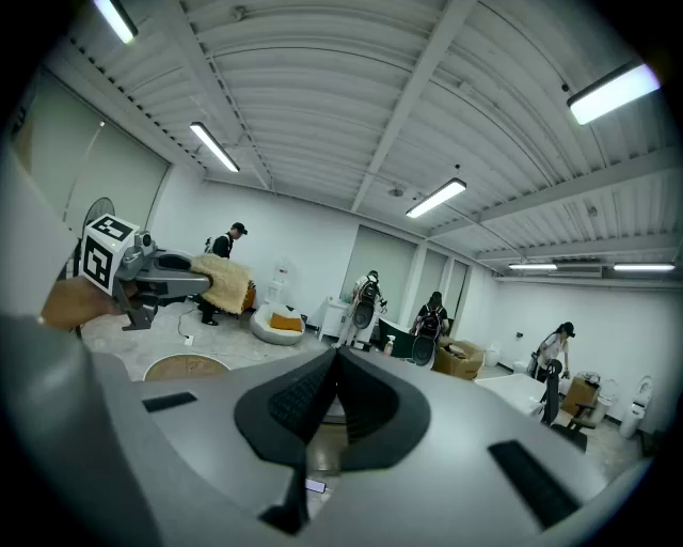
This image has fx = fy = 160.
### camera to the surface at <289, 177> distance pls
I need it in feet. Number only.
9.5

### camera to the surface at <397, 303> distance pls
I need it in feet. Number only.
12.3

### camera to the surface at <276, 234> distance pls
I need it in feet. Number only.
10.9

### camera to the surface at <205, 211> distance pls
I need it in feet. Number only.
10.3

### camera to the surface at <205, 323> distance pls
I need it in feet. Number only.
6.7

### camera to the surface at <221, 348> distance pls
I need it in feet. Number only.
5.5

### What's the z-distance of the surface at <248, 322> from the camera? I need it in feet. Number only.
8.9

